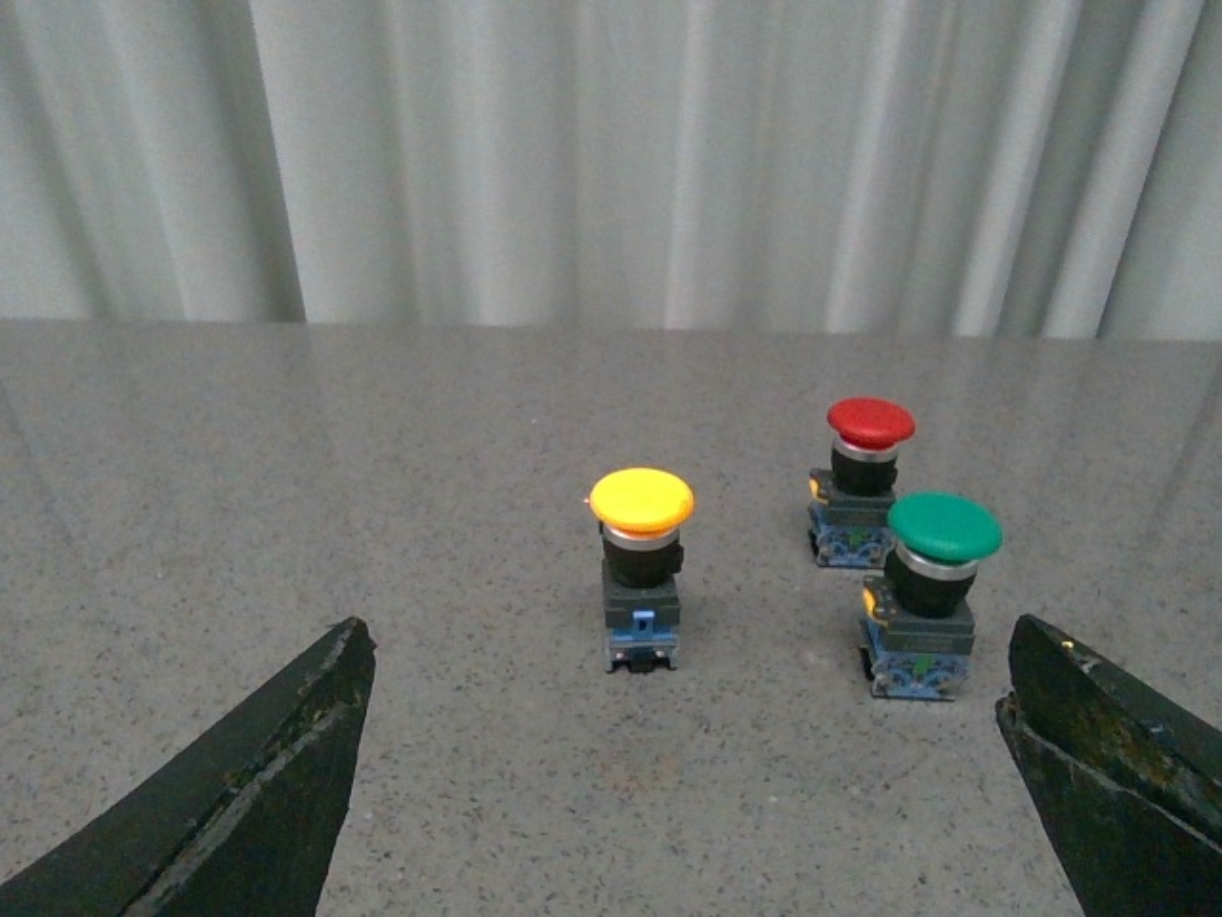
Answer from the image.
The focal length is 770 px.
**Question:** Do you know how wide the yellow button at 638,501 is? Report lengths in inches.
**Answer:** 1.5 in

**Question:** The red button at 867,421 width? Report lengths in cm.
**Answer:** 3.5 cm

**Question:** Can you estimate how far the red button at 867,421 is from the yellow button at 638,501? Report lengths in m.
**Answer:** 0.124 m

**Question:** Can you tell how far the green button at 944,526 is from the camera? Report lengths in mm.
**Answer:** 261 mm

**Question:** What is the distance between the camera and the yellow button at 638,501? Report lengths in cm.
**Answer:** 28.5 cm

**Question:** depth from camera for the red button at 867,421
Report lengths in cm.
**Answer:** 34.1 cm

